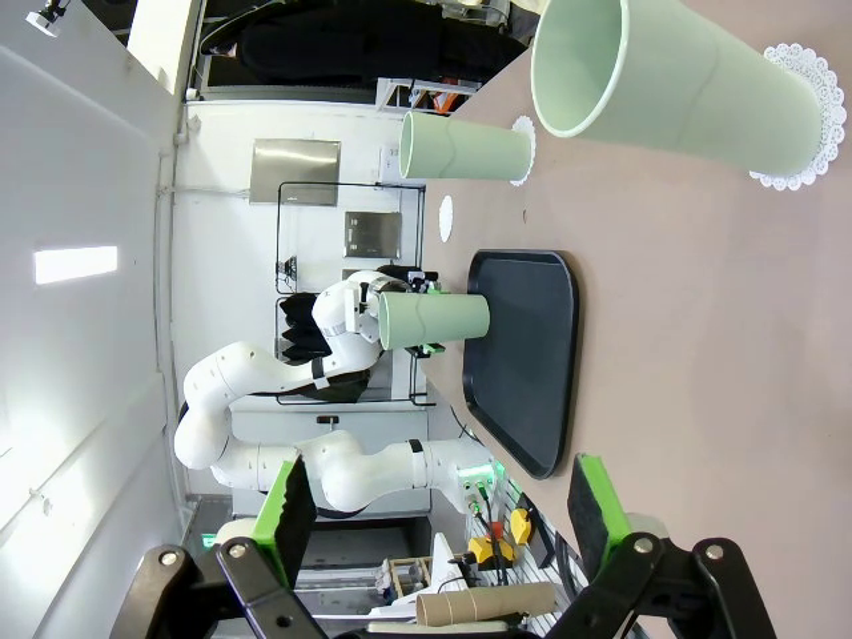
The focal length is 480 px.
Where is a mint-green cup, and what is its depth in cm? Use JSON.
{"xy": [413, 318], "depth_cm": 68.8}
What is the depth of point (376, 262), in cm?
438.5
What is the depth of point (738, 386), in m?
0.275
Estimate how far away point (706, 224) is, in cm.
30.3
